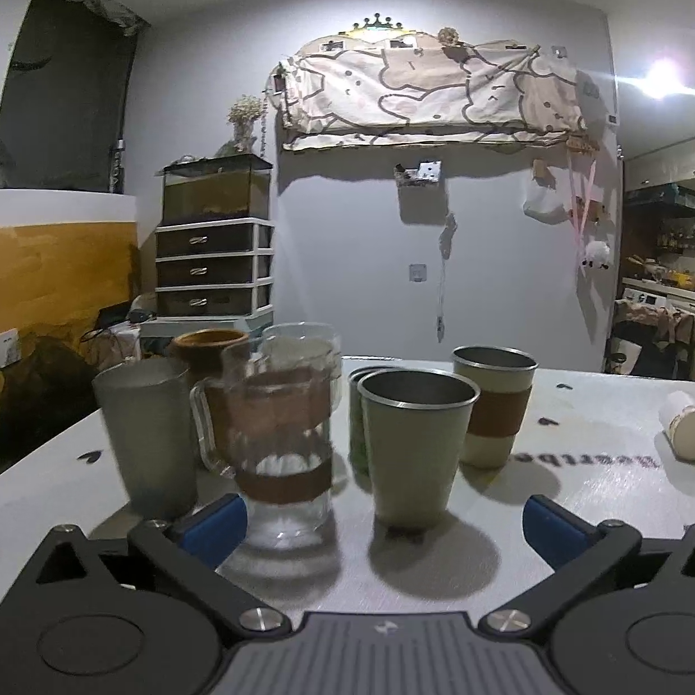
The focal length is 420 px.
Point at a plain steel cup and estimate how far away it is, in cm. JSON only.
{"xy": [415, 446], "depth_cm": 27.2}
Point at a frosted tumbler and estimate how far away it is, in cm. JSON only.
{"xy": [147, 434], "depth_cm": 26.6}
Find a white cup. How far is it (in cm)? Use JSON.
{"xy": [689, 424], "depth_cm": 39.1}
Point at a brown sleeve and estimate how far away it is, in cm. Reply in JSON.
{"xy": [494, 406], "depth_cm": 36.7}
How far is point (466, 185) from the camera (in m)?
1.171
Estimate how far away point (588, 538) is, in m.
0.098
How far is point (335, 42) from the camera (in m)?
1.019
